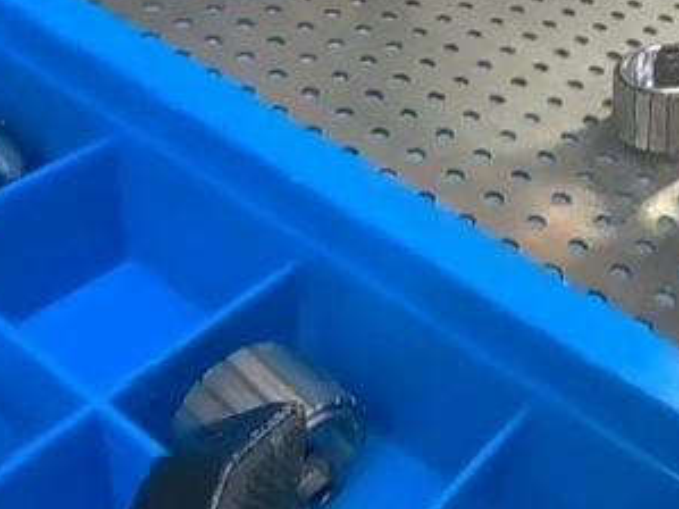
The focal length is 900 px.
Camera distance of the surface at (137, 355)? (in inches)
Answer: 8 inches.
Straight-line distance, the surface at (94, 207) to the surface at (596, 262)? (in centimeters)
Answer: 14 centimeters.
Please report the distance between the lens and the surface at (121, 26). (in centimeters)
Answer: 21 centimeters.
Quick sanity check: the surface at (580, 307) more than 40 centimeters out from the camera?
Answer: Nope.
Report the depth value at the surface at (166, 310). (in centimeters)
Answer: 22 centimeters.
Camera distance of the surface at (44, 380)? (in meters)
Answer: 0.17 meters.
